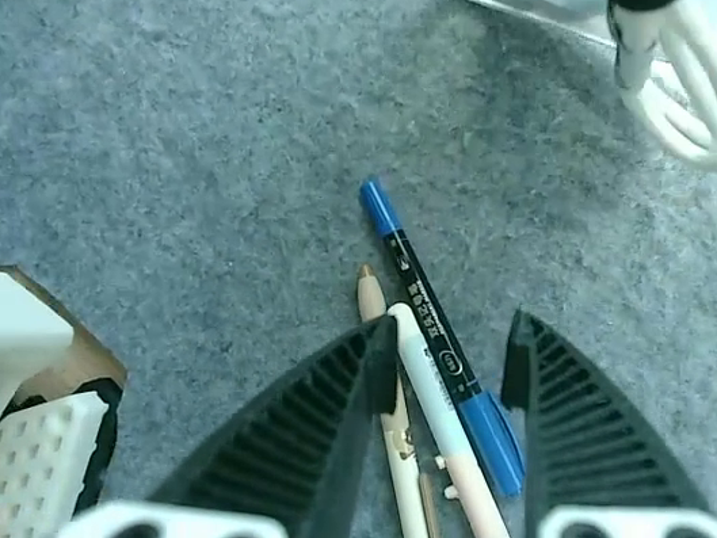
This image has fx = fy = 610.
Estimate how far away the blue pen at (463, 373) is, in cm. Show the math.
Actual size ~ 14.0 cm
Endpoints: (376, 179), (517, 493)
Apparent size = sqrt((517 - 376)**2 + (493 - 179)**2) = 344 px
Depth = focal length * actual size / apparent size = 610 * 14.0 / 344 = 24.8 cm
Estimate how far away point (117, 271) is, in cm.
26.4
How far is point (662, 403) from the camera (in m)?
0.252
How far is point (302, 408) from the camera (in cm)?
9.8
